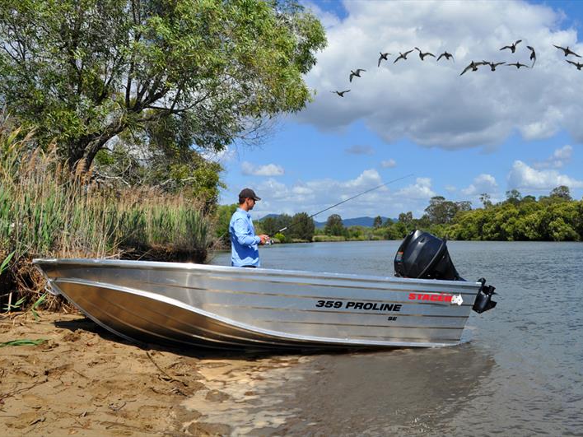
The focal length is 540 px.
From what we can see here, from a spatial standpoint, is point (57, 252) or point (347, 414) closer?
point (347, 414)

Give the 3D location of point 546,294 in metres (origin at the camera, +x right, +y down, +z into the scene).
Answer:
(6.54, 1.94, 13.88)

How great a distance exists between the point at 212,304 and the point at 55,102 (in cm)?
669

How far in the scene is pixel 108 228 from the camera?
8.40 m

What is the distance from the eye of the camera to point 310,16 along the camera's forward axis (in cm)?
1960

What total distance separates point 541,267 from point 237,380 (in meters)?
20.0

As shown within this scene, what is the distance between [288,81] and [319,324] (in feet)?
26.3

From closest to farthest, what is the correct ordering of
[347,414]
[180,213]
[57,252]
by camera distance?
1. [347,414]
2. [57,252]
3. [180,213]

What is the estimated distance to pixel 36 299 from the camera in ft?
22.9

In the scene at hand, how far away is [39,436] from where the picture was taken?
3595 millimetres

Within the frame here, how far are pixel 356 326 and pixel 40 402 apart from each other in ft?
12.1

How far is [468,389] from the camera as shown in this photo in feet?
19.1

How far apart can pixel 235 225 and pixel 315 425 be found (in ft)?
8.33

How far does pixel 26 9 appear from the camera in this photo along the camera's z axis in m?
10.1

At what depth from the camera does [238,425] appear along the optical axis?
4.44 metres

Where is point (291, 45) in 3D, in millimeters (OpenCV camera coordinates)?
(-11, -4799, 15103)

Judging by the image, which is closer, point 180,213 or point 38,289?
point 38,289

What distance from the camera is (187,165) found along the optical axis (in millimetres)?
14550

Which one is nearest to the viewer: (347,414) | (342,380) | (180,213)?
(347,414)

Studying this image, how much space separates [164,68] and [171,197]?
5333 millimetres

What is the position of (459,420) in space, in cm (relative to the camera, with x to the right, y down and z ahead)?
(153, 183, 493)

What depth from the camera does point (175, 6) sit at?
11029 mm

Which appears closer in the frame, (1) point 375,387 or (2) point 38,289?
(1) point 375,387
